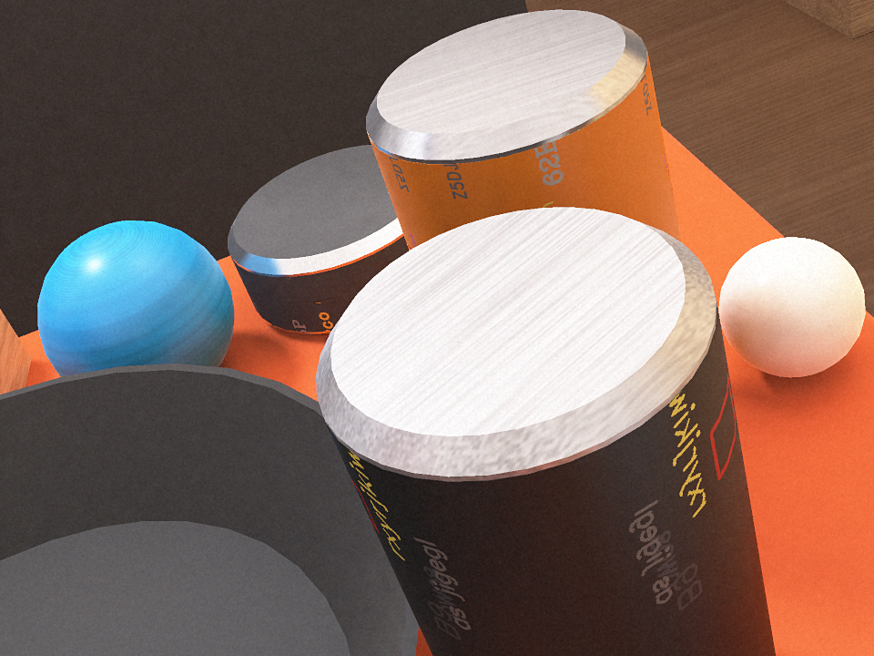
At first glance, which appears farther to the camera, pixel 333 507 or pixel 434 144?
pixel 333 507

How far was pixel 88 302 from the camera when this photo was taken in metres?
0.357

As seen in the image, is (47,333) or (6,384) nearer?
(47,333)

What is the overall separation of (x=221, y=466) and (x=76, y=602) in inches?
2.28

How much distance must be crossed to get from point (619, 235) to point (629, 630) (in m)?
0.064

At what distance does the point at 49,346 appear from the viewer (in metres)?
0.369

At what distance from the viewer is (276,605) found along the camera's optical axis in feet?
0.994

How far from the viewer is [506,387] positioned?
0.161 m

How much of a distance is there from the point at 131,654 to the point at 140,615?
0.013m

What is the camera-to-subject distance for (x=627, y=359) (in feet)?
0.521

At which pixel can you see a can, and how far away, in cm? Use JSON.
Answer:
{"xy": [316, 240], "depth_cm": 39.3}

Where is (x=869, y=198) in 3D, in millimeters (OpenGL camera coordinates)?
(714, 214, -1824)

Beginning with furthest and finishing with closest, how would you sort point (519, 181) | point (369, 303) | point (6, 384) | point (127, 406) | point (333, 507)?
point (6, 384) > point (127, 406) > point (333, 507) > point (519, 181) > point (369, 303)

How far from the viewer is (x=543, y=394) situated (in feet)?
0.517

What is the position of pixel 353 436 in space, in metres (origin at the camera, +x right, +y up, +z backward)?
(-0.013, -0.016, -0.167)

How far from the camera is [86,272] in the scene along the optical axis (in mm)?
360

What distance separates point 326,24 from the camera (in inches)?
24.96
